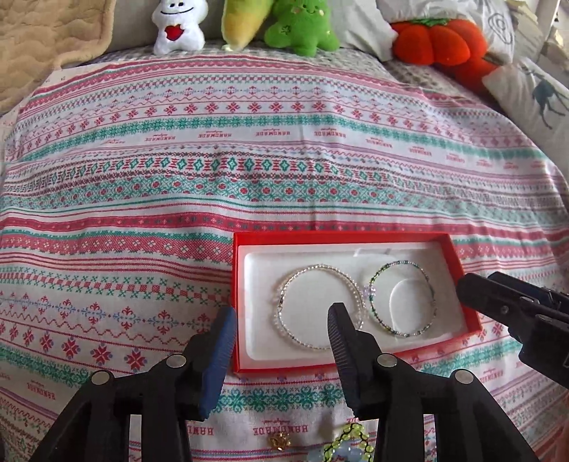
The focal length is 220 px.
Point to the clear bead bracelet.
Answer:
(318, 307)

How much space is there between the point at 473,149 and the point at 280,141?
339 millimetres

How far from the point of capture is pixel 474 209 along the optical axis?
0.955 ft

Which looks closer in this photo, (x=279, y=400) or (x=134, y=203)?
(x=279, y=400)

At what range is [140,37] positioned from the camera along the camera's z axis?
426mm

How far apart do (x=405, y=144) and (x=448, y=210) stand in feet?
0.39

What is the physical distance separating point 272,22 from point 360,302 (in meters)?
0.59

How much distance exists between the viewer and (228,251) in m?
0.23

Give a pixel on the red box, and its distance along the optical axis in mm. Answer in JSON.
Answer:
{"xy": [455, 266], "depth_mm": 187}

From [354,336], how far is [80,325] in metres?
0.20

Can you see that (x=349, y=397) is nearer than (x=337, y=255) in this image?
Yes

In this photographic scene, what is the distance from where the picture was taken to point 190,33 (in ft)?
1.30

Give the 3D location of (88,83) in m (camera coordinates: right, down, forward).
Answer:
(-0.344, -0.271, 0.294)

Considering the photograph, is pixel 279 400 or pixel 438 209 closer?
pixel 279 400

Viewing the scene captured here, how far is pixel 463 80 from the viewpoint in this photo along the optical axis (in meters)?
0.54

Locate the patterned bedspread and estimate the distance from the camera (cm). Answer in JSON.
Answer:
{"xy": [249, 160], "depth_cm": 26.4}

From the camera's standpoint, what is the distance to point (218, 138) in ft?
0.97

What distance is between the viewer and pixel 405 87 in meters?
0.38

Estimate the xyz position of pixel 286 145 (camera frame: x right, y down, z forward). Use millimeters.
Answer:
(2, -111, 296)

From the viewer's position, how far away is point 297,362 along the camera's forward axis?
151mm
